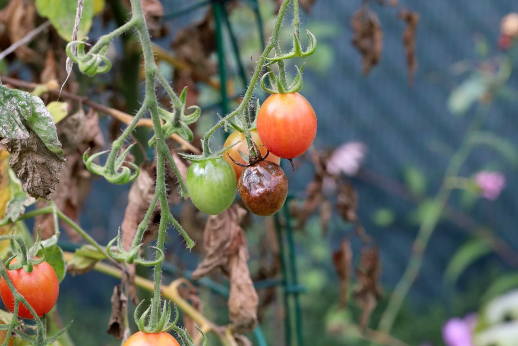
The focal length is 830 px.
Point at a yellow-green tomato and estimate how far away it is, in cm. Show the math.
Position in the image: (212, 185)
Edge pixels: (207, 160), (216, 214)
Apparent span = sqrt((216 - 207)^2 + (214 - 160)^2) = 55 px
Actual span ≈ 2.6 cm
Distance = focal length * actual span / apparent span = 830 * 2.6 / 55 = 39.2 cm
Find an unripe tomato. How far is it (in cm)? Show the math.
Position in the image: (287, 124)
Edge pixels: (282, 94), (290, 158)
Apparent span = sqrt((290 - 282)^2 + (158 - 94)^2) = 64 px
Actual span ≈ 3.0 cm
Distance = focal length * actual span / apparent span = 830 * 3.0 / 64 = 38.9 cm
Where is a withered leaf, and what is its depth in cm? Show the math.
Position in the image: (230, 263)
Edge pixels: (220, 213), (246, 332)
Apparent span = sqrt((246 - 220)^2 + (332 - 213)^2) = 122 px
Actual span ≈ 7.5 cm
Distance = focal length * actual span / apparent span = 830 * 7.5 / 122 = 51.0 cm
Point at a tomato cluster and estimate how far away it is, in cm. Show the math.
Position in the image: (259, 173)
Edge pixels: (203, 211), (311, 105)
Apparent span = sqrt((311 - 203)^2 + (211 - 105)^2) = 151 px
Actual span ≈ 7.1 cm
Distance = focal length * actual span / apparent span = 830 * 7.1 / 151 = 39.0 cm
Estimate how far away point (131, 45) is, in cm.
66.9
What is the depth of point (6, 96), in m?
0.402
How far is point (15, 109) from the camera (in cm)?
39.9
